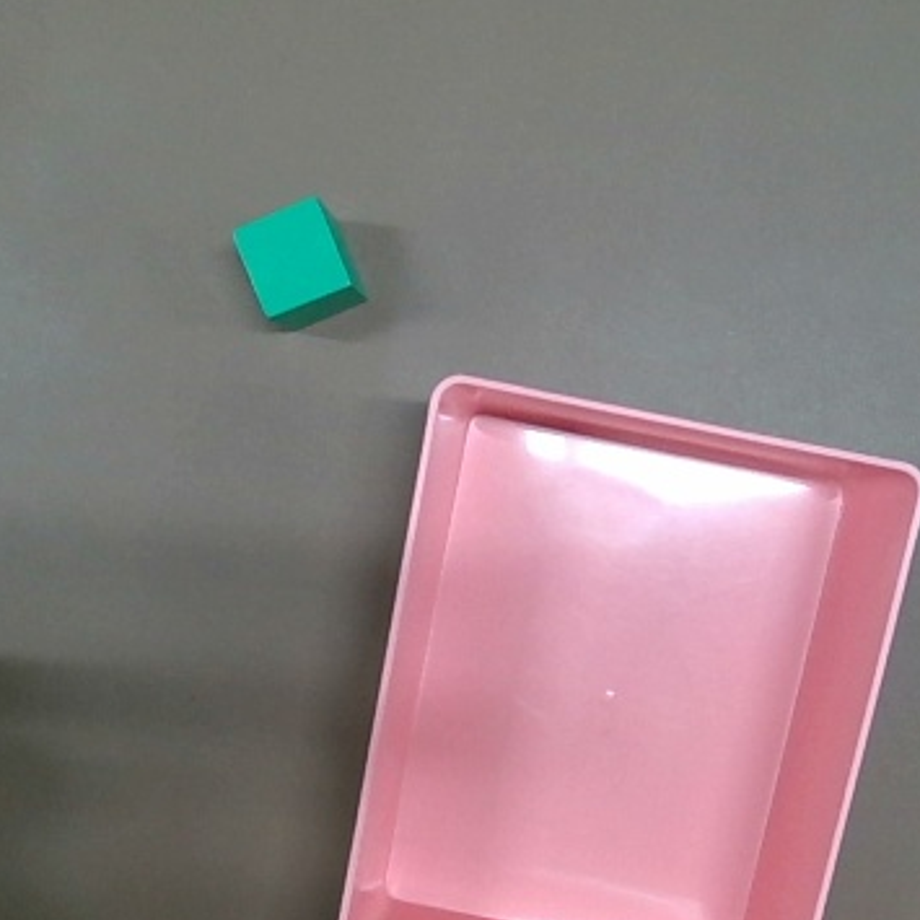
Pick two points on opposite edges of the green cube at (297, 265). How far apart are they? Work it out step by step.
Physical size ≈ 5.4 cm
Edge pixels: (251, 285), (347, 244)
Size in the image = √((347 − 251)² + (285 − 244)²) = 104 px
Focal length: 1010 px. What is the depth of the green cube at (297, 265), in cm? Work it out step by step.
Depth = focal length × physical size / size in the image = 1010 × 5.4 / 104 = 52.4 cm
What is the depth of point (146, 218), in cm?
56.2
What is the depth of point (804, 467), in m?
0.55
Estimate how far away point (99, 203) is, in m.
0.56
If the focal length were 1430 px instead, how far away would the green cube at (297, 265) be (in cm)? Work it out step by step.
Depth = focal length × physical size / size in the image = 1430 × 5.4 / 104 = 74.3 cm
